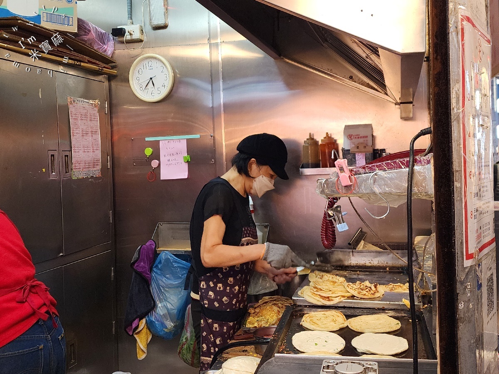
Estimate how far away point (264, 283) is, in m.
2.992
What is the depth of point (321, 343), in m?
1.761
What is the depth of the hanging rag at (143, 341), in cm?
339.1
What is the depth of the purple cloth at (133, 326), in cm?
334.2
